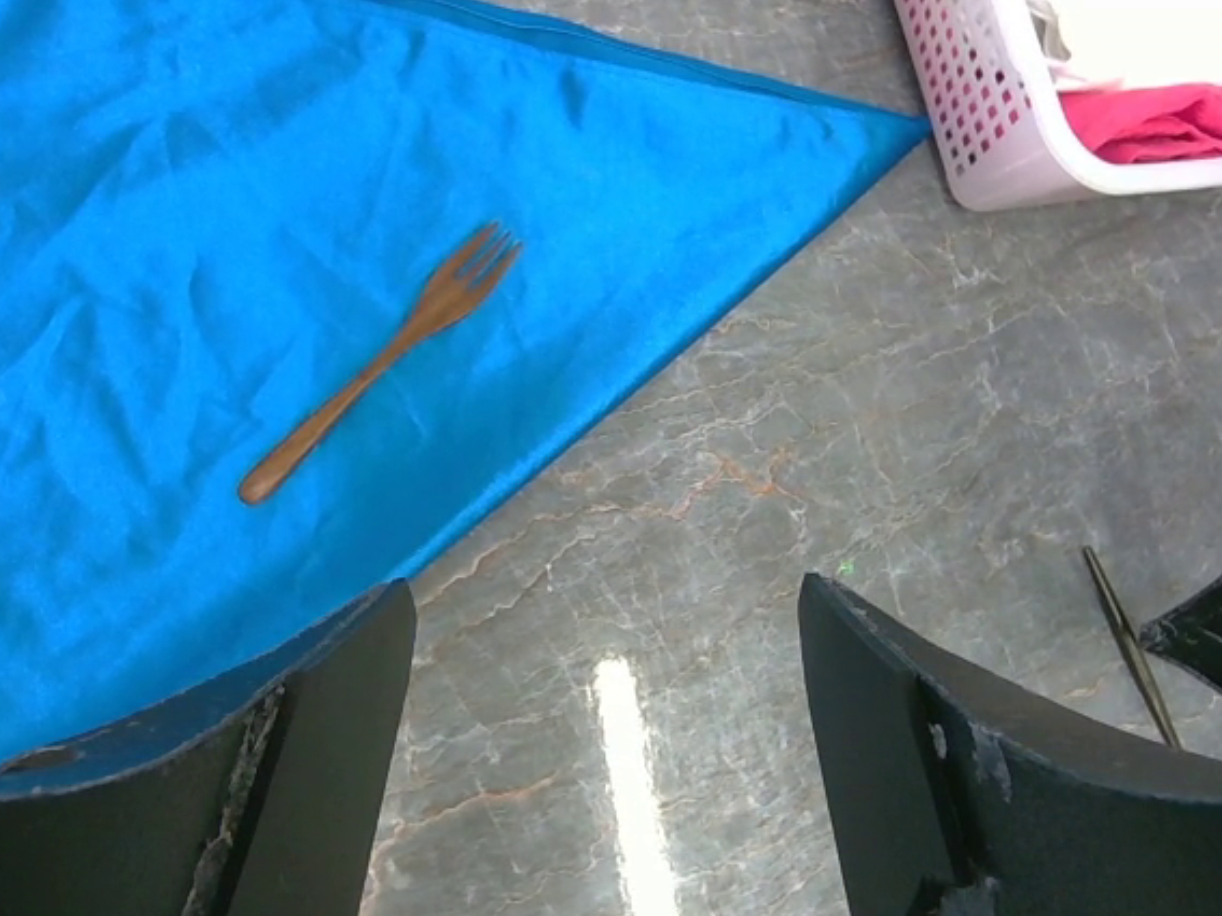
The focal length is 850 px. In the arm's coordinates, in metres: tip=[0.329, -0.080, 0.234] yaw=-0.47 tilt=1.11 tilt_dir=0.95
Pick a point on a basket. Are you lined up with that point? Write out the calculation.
Basket: pixel (1011, 147)
Where the gripper would land if lowered vertically: (459, 641)
Offset right in the image ≈ 0.246 m
Offset up in the image ≈ 0.234 m
Image right, in the arm's axes = (cos(yaw), sin(yaw)) = (cos(-0.47), sin(-0.47)) = (0.892, -0.453)
Image up, in the arm's axes = (-sin(yaw), cos(yaw)) = (0.453, 0.892)
Move = offset right * image right + offset up * image up = 0.246 * (0.892, -0.453) + 0.234 * (0.453, 0.892) = (0.325, 0.097) m
Goal = tip + move = (0.329, -0.080) + (0.325, 0.097) = (0.654, 0.017) m
Distance to move = sqrt(0.325^2 + 0.097^2) = 0.339 m
Lined up (within 0.02 m)? 0.339 >= 0.02, so no
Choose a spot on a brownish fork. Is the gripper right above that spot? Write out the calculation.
Brownish fork: pixel (460, 285)
Where the gripper would land if lowered vertically: (459, 641)
Offset right in the image ≈ -0.006 m
Offset up in the image ≈ 0.156 m
Image right, in the arm's axes = (cos(yaw), sin(yaw)) = (cos(-0.47), sin(-0.47)) = (0.892, -0.453)
Image up, in the arm's axes = (-sin(yaw), cos(yaw)) = (0.453, 0.892)
Move = offset right * image right + offset up * image up = -0.006 * (0.892, -0.453) + 0.156 * (0.453, 0.892) = (0.065, 0.142) m
Goal = tip + move = (0.329, -0.080) + (0.065, 0.142) = (0.394, 0.062) m
Distance to move = sqrt(0.065^2 + 0.142^2) = 0.156 m
Lined up (within 0.02 m)? 0.156 >= 0.02, so no
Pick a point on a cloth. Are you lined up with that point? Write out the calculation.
Cloth: pixel (192, 184)
Where the gripper would land if lowered vertically: (459, 641)
Offset right in the image ≈ -0.119 m
Offset up in the image ≈ 0.186 m
Image right, in the arm's axes = (cos(yaw), sin(yaw)) = (cos(-0.47), sin(-0.47)) = (0.892, -0.453)
Image up, in the arm's axes = (-sin(yaw), cos(yaw)) = (0.453, 0.892)
Move = offset right * image right + offset up * image up = -0.119 * (0.892, -0.453) + 0.186 * (0.453, 0.892) = (-0.022, 0.220) m
Goal = tip + move = (0.329, -0.080) + (-0.022, 0.220) = (0.307, 0.140) m
Distance to move = sqrt((-0.022)^2 + 0.220^2) = 0.221 m
Lined up (within 0.02 m)? 0.221 >= 0.02, so no
